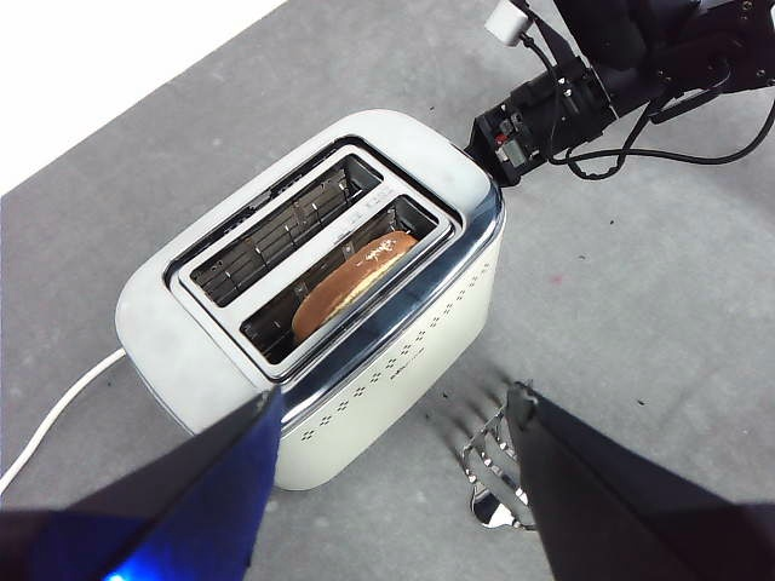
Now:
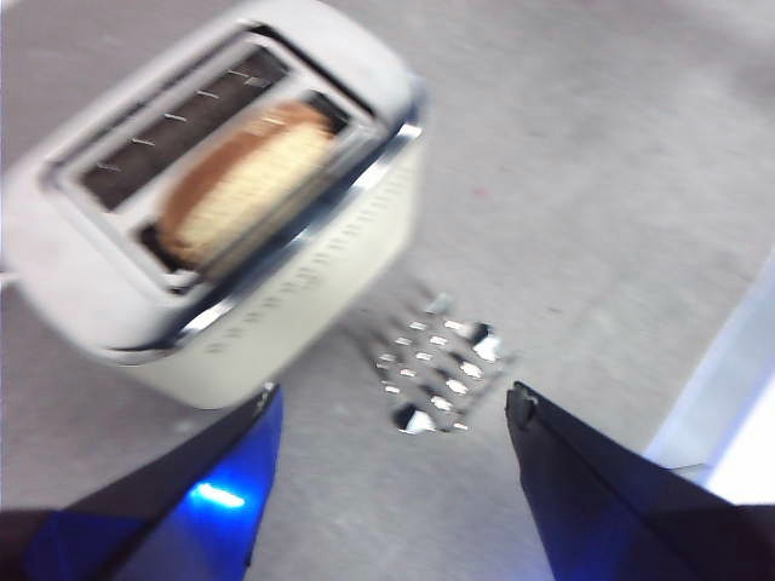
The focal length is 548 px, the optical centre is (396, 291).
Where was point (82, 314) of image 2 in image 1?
[195, 400]
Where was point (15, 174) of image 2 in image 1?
[142, 273]
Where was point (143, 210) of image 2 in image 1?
[255, 305]
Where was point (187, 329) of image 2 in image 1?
[288, 418]
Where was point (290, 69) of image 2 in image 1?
[380, 176]
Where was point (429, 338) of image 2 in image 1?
hidden
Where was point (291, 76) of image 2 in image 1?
[381, 183]
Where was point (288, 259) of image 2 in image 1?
[380, 352]
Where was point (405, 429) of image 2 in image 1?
[487, 523]
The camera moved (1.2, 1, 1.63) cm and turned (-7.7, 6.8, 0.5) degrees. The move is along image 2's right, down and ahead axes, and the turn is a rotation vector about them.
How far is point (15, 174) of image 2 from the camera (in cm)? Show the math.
Same point in image 1: (142, 273)
Lens distortion: small
Corrected for the turn = (142, 273) rotated by (7.7, -6.8, -0.5) degrees = (53, 197)
Parallax in x = 53 - 15 = 38 px
Pixels from centre = 53 - 396 = -343 px
Depth = (focal length · move right - pixels from centre · move ahead) / parallax = (548 · 1.2 - (-343) · 1.63) / 38 = (657.6 - (-559.09)) / 38 = 1216.69 / 38 = 32.0 cm
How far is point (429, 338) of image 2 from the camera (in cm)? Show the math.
Same point in image 1: hidden, so can't triangulate
Depth by eye ≈ 47.5 cm
